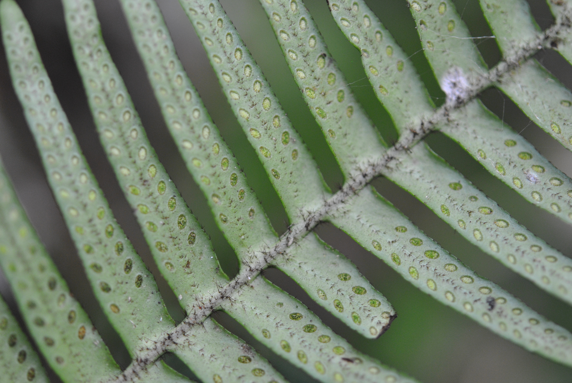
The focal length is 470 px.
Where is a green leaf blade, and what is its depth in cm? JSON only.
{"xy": [303, 337], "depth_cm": 5.1}
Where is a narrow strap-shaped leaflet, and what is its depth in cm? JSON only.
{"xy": [337, 285], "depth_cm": 5.2}
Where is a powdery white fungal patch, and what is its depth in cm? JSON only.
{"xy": [455, 86], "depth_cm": 5.4}
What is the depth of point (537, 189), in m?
0.05
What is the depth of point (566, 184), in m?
0.05
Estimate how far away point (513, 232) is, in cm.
5.1
